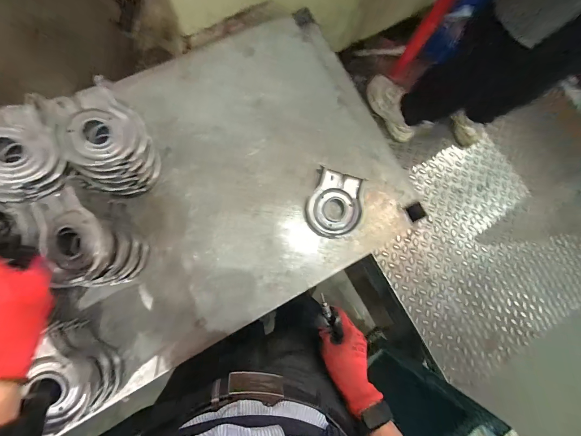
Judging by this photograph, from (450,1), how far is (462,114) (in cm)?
33.4

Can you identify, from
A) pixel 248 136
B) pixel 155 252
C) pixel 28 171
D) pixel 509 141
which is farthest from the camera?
pixel 509 141

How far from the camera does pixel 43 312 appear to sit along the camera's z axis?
0.956 feet

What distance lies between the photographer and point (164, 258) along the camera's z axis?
0.48 metres

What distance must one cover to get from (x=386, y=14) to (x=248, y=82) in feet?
2.21

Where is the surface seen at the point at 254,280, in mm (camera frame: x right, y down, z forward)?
(-64, 112, 497)

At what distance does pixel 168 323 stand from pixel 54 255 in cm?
19.8

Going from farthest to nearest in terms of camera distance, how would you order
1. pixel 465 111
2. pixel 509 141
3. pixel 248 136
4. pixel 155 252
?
pixel 509 141 → pixel 465 111 → pixel 248 136 → pixel 155 252

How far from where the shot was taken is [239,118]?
1.738ft

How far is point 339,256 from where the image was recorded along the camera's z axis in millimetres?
520

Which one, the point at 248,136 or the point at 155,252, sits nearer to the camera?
the point at 155,252

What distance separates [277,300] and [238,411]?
0.646 feet

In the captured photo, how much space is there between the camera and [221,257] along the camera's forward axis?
499 mm

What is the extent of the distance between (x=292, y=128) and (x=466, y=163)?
34.33 inches

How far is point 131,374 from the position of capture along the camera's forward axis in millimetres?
454

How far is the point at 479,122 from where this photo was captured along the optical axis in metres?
0.95

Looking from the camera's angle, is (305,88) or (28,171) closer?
(28,171)

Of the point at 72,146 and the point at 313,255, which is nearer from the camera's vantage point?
the point at 72,146

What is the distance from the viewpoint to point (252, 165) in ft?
1.71

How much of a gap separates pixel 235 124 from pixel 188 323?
0.37 m

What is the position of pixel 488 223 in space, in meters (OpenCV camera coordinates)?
(0.736, 0.021, 1.023)

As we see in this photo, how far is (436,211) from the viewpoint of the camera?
1.02 m

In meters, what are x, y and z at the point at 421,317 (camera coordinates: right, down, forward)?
(0.464, 0.353, 0.976)
